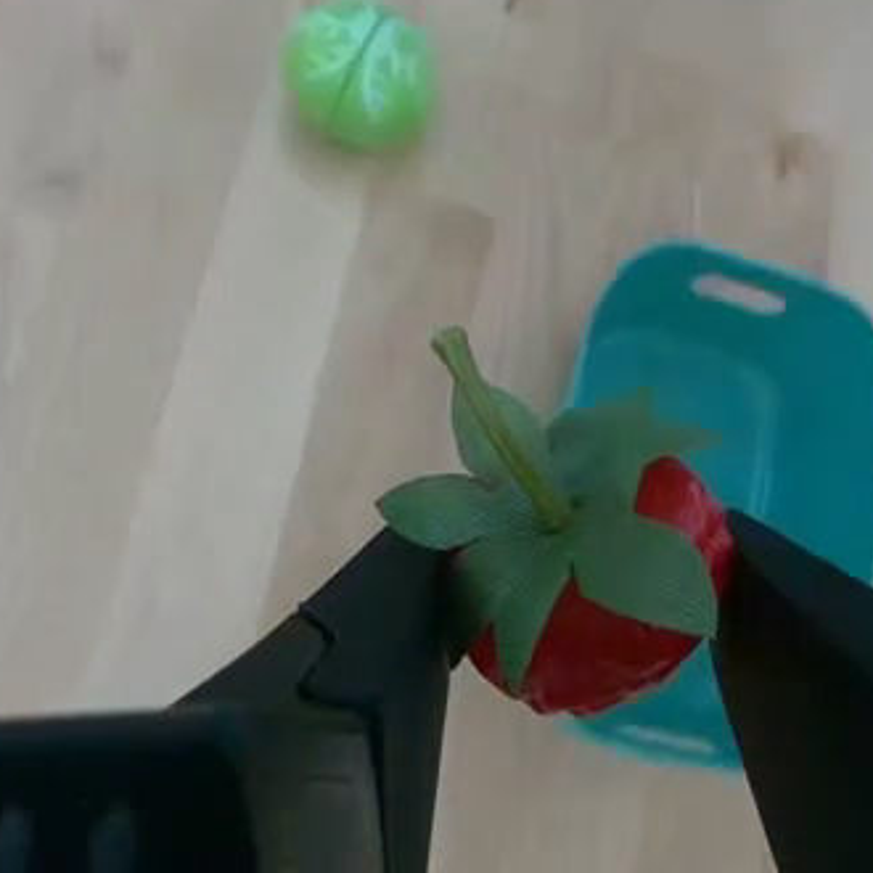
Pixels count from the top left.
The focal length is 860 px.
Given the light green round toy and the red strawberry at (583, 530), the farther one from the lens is the light green round toy.
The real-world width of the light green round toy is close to 5.0 cm.
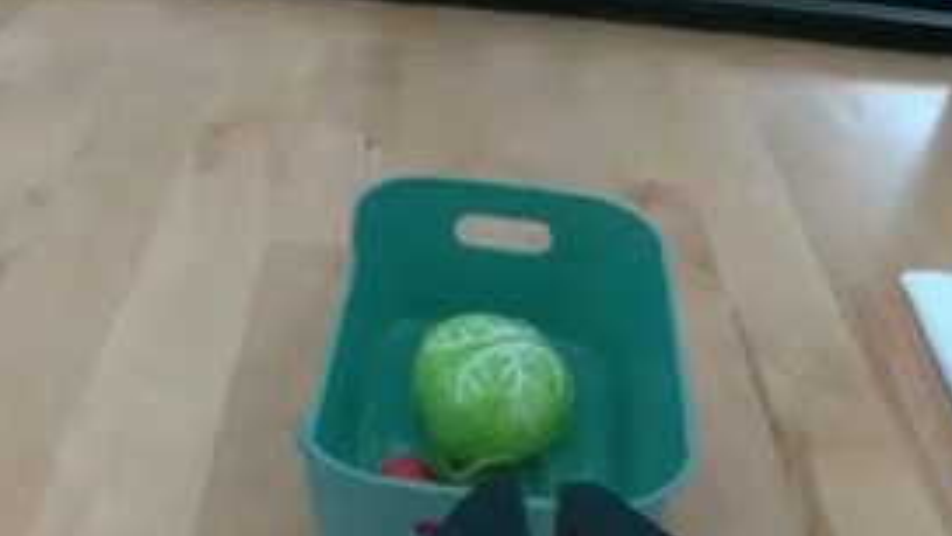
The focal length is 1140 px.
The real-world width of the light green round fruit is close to 4.4 cm.
